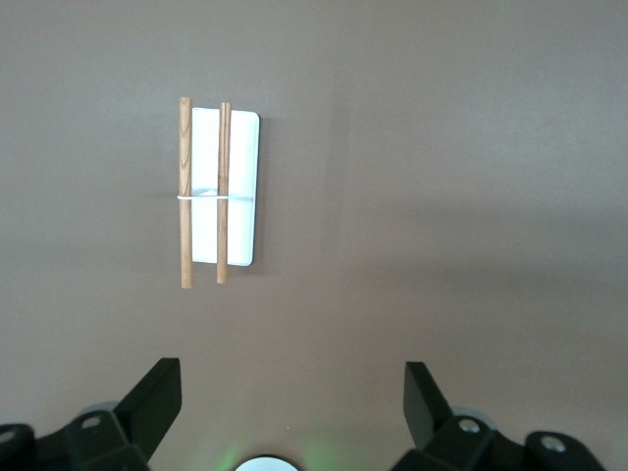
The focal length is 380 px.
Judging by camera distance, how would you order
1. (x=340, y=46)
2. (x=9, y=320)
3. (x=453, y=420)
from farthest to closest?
1. (x=9, y=320)
2. (x=340, y=46)
3. (x=453, y=420)

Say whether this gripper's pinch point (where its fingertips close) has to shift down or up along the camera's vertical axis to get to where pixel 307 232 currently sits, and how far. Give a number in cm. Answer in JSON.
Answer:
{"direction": "up", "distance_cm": 7.4}

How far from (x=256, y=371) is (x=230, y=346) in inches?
2.50

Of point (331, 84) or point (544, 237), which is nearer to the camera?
point (331, 84)

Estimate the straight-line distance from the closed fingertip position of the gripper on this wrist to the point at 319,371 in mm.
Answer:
518

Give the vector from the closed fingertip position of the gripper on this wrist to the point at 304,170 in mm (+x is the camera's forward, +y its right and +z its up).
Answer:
(421, -9, 169)

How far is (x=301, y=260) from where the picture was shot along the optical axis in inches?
24.23

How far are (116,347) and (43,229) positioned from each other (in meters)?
0.231

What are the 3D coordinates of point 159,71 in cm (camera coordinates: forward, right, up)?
(56.2, -23.5, 25.1)

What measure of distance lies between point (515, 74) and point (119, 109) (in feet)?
1.943

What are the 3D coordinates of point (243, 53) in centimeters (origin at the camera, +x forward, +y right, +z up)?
(55.3, -10.7, 27.3)

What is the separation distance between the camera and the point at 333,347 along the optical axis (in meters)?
0.645

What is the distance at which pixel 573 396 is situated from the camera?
64.9 cm

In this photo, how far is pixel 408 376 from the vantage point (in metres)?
0.154

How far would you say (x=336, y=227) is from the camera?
23.72 inches

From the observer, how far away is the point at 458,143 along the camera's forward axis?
57.1 centimetres

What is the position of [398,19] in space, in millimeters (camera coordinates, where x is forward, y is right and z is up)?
(538, 117, 315)

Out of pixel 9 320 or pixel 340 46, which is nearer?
pixel 340 46

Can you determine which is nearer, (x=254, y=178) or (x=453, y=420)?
(x=453, y=420)

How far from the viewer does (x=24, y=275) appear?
2.072 ft

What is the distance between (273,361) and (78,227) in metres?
0.391

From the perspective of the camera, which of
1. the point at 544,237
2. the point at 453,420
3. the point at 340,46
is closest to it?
the point at 453,420

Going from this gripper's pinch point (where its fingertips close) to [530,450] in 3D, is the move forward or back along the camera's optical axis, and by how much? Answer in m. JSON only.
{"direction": "back", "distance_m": 0.067}

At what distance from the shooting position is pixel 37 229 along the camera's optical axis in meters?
0.615

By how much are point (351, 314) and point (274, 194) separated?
9.20 inches

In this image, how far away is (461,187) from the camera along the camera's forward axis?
1.918 feet

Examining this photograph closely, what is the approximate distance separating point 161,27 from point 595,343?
33.31 inches
